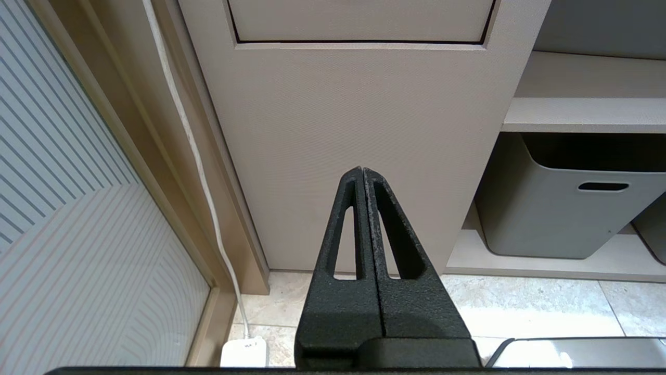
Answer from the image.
Input: What's the depth of the point at (x=550, y=188) in this frame?
Output: about 60.8 cm
Input: What's the depth of the point at (x=617, y=172) in this frame?
Output: about 56.5 cm
Input: What's the depth of the point at (x=310, y=27) in this frame?
Output: about 40.1 cm
Input: What's the depth of the point at (x=325, y=83) in this frame?
Output: about 44.2 cm
Input: What's the depth of the point at (x=497, y=308) in this frame?
Output: about 75.5 cm
Input: What's the depth of the point at (x=234, y=201) in this frame?
Output: about 58.7 cm
